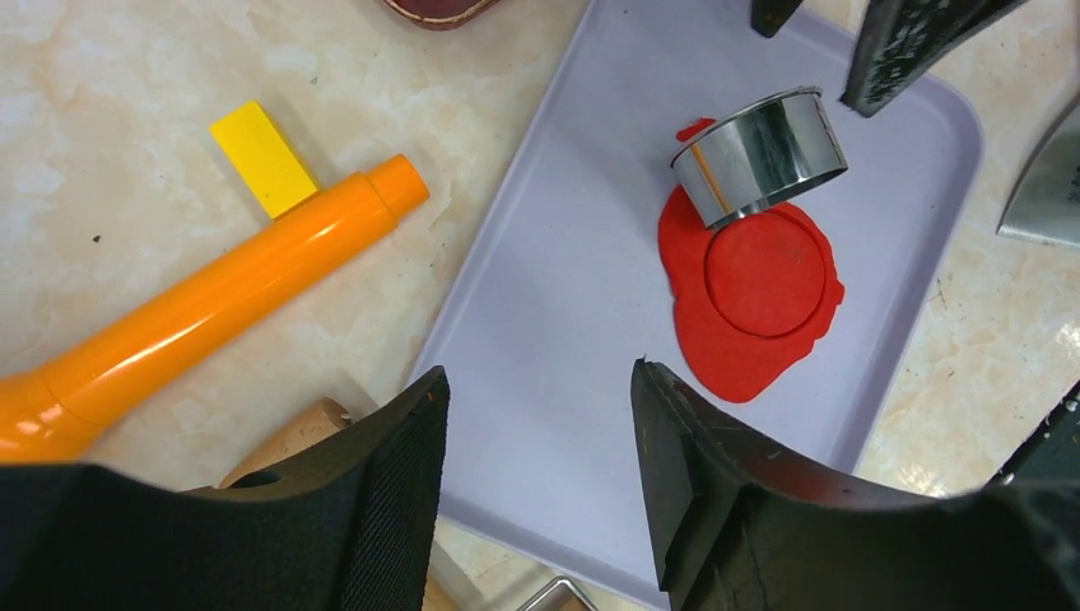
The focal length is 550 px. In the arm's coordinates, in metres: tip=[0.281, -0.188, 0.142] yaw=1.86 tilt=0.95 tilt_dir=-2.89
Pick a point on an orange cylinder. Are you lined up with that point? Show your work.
Orange cylinder: at (65, 400)
Spot straight below the gripper: (532, 365)
Offset right in the image ≈ -0.190 m
Offset up in the image ≈ -0.014 m
Image right, in the arm's axes = (cos(yaw), sin(yaw)) = (cos(1.86), sin(1.86)) = (-0.285, 0.958)
Image up, in the arm's axes = (-sin(yaw), cos(yaw)) = (-0.958, -0.285)
Move = offset right · image right + offset up · image up = -0.190 · (-0.285, 0.958) + (-0.014) · (-0.958, -0.285) = (0.068, -0.178) m
New position = tip + move = (0.281, -0.188) + (0.068, -0.178) = (0.349, -0.366) m
Length of the move = √(0.068² + (-0.178)²) = 0.191 m
Lined up (within 0.02 m)? 0.191 ≥ 0.02, so no
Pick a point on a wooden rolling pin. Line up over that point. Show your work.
Wooden rolling pin: at (324, 419)
Spot straight below the gripper: (532, 365)
Offset right in the image ≈ -0.091 m
Offset up in the image ≈ -0.023 m
Image right, in the arm's axes = (cos(yaw), sin(yaw)) = (cos(1.86), sin(1.86)) = (-0.285, 0.958)
Image up, in the arm's axes = (-sin(yaw), cos(yaw)) = (-0.958, -0.285)
Move = offset right · image right + offset up · image up = -0.091 · (-0.285, 0.958) + (-0.023) · (-0.958, -0.285) = (0.048, -0.081) m
New position = tip + move = (0.281, -0.188) + (0.048, -0.081) = (0.329, -0.269) m
Length of the move = √(0.048² + (-0.081)²) = 0.094 m
Lined up before moving (within 0.02 m)? 0.094 ≥ 0.02, so no
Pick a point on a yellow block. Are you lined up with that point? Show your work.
Yellow block: at (275, 175)
Spot straight below the gripper: (532, 365)
Offset right in the image ≈ -0.117 m
Offset up in the image ≈ 0.085 m
Image right, in the arm's axes = (cos(yaw), sin(yaw)) = (cos(1.86), sin(1.86)) = (-0.285, 0.958)
Image up, in the arm's axes = (-sin(yaw), cos(yaw)) = (-0.958, -0.285)
Move = offset right · image right + offset up · image up = -0.117 · (-0.285, 0.958) + 0.085 · (-0.958, -0.285) = (-0.048, -0.136) m
New position = tip + move = (0.281, -0.188) + (-0.048, -0.136) = (0.233, -0.324) m
Length of the move = √((-0.048)² + (-0.136)²) = 0.144 m
Lined up (within 0.02 m)? 0.144 ≥ 0.02, so no
